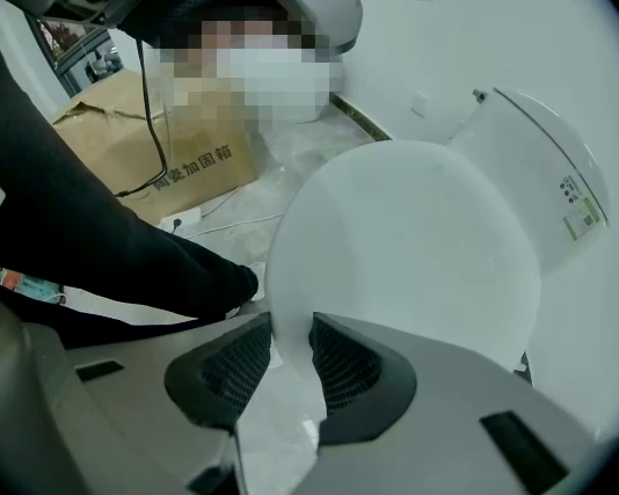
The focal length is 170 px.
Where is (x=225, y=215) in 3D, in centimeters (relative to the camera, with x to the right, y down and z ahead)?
(-38.5, -14.6, 73.5)

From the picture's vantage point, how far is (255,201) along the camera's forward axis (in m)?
0.768

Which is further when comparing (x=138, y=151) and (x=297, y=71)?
(x=297, y=71)

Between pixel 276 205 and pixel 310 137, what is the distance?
0.564m

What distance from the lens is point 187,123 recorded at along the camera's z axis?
1.371ft

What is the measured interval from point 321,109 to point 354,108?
0.799 ft

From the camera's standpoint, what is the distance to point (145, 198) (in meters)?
0.538

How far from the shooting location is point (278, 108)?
34.68 inches

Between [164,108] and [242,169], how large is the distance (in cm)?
40.9

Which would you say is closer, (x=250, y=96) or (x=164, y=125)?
(x=164, y=125)

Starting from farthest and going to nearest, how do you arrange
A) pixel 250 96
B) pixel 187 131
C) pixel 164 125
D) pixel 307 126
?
pixel 307 126, pixel 250 96, pixel 187 131, pixel 164 125

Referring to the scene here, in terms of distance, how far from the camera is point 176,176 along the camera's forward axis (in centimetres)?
54.9

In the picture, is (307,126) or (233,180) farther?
(307,126)

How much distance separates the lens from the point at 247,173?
74.3 centimetres

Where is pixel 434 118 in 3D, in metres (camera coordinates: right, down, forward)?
(0.572, -0.552, 0.576)

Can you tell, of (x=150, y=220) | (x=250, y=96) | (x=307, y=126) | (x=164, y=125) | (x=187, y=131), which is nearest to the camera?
(x=164, y=125)

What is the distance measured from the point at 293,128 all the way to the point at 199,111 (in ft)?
2.416

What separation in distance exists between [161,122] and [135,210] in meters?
0.430

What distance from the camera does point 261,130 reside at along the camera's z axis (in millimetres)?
998

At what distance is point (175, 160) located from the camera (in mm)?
494

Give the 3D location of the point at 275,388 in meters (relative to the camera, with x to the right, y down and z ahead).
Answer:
(-0.098, 0.452, 0.472)

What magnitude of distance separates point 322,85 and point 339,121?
311mm

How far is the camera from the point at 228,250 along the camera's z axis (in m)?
0.672
